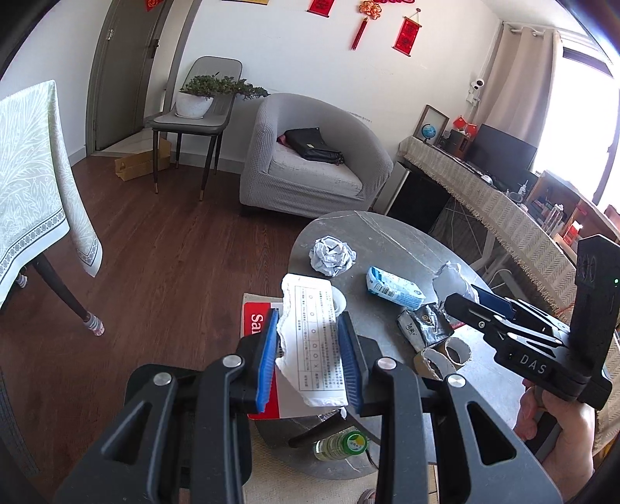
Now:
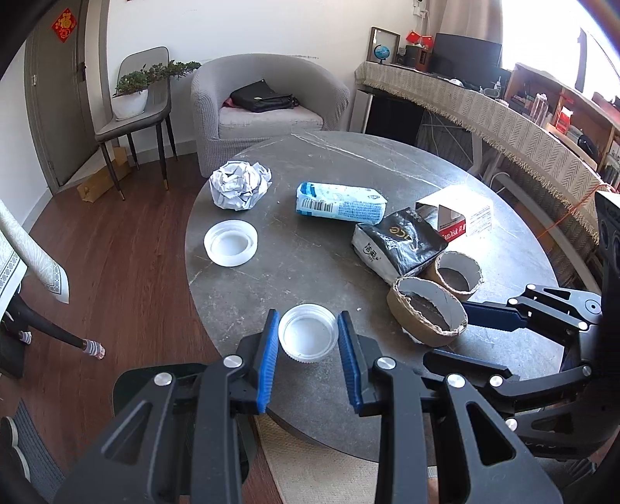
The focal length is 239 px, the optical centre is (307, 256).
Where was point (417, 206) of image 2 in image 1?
[440, 303]
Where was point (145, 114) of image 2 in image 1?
[204, 121]
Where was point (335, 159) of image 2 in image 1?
[387, 247]
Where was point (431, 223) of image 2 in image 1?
[446, 316]
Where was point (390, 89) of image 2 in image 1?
[427, 170]
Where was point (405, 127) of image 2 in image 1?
[429, 208]
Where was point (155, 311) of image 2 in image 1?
[165, 312]
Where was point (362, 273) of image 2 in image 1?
[401, 341]
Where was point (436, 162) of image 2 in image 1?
[455, 261]
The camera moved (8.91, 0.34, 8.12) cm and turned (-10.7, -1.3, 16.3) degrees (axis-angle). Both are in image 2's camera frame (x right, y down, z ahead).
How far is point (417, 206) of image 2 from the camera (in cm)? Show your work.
Same point in image 1: (440, 303)
Lens distortion: too large to triangulate
Depth by eye: about 20.9 cm
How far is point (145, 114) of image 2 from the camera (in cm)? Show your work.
Same point in image 1: (204, 121)
Lens distortion: too large to triangulate
Depth by eye: about 83.7 cm
